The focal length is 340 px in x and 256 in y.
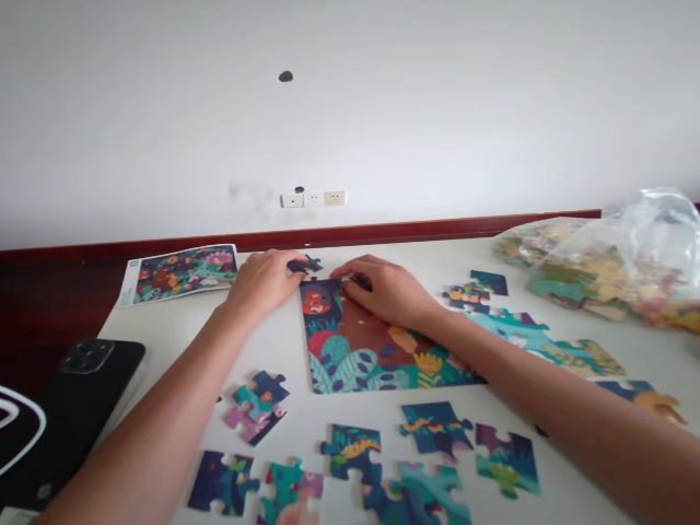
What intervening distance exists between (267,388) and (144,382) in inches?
5.36

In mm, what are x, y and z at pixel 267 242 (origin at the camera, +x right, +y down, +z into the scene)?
(-445, -141, 1753)

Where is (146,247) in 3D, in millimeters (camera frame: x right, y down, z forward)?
(-1081, -89, 1634)

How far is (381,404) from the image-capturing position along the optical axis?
0.383 metres

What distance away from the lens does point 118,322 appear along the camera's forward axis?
0.432 meters

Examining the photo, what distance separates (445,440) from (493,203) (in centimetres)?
142.4

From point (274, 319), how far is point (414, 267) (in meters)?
0.226

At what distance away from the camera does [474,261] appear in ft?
1.805

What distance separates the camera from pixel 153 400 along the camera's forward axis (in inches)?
11.82

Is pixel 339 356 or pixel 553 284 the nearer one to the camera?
pixel 339 356

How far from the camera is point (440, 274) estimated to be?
0.528m

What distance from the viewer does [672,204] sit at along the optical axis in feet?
1.445

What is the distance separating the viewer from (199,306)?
18.11 inches

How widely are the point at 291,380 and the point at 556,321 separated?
321mm

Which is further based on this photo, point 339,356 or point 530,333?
point 530,333

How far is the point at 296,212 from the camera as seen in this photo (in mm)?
1411

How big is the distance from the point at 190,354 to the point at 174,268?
23.7cm

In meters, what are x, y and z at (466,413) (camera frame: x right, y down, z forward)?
(0.100, 0.178, 0.386)

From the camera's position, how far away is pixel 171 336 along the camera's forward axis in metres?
0.416

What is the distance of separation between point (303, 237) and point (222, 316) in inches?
57.64
